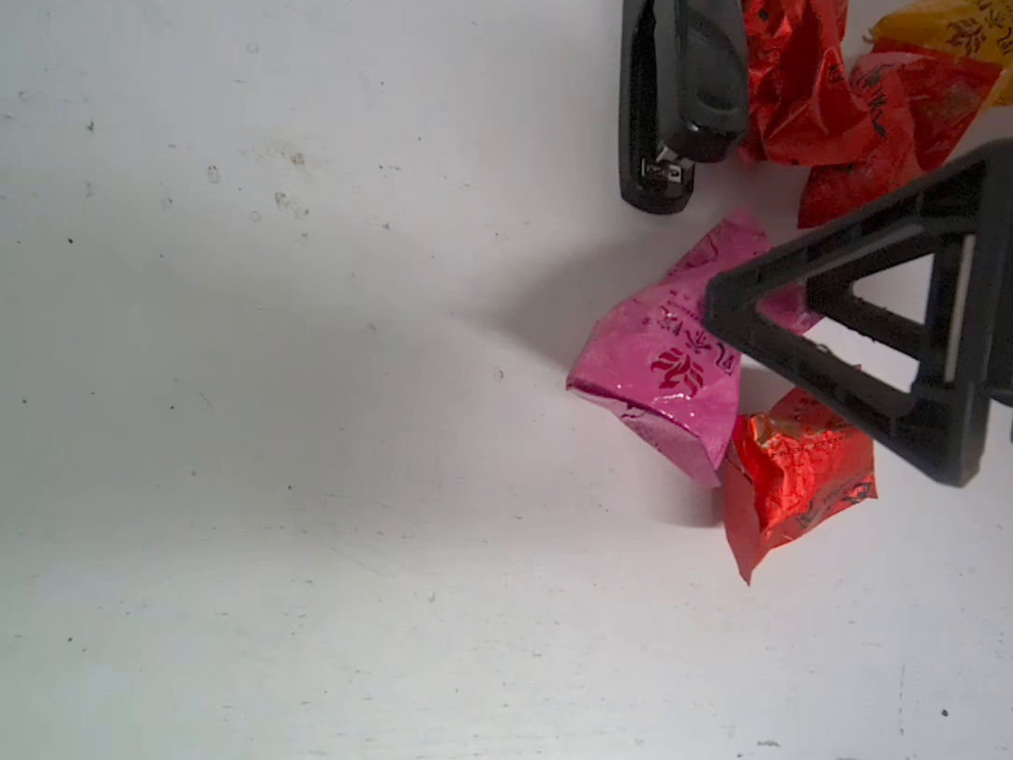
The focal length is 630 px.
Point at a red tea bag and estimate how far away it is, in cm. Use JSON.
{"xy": [792, 480], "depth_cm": 21.0}
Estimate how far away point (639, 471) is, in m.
0.243
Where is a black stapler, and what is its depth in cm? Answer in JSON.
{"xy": [678, 48], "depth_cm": 21.7}
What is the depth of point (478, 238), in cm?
23.3
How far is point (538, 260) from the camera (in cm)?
23.8
